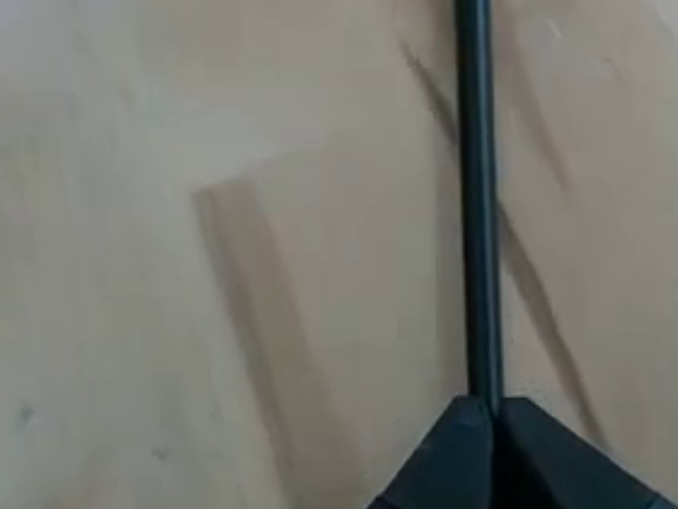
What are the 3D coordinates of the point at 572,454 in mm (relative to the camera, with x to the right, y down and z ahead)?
(25, 22, 82)

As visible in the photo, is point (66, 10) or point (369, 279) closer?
point (369, 279)

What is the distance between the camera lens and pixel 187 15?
0.152m

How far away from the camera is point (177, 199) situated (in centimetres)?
13.6

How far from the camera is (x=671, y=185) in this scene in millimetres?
121

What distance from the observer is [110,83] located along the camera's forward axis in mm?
148

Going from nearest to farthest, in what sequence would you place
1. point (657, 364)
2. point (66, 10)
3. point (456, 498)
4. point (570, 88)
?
point (456, 498)
point (657, 364)
point (570, 88)
point (66, 10)

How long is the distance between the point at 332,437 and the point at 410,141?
50 mm

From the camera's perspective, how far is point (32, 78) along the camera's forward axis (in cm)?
15.2

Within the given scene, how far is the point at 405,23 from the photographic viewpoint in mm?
143

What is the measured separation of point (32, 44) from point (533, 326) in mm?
106

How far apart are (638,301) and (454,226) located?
0.031m

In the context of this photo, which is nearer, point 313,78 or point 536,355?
point 536,355

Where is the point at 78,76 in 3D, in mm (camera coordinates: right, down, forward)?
(-46, -32, 150)

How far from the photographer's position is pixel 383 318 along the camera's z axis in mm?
120

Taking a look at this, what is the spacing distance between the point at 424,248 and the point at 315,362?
25 mm

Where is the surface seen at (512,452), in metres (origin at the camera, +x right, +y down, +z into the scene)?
(0.020, 0.022, 0.087)

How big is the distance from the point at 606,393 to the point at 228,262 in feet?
0.203

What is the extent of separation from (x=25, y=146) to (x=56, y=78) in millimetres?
14

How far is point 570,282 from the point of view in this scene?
0.117 m

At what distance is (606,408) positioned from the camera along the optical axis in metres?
0.108

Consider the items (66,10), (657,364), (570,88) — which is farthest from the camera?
(66,10)
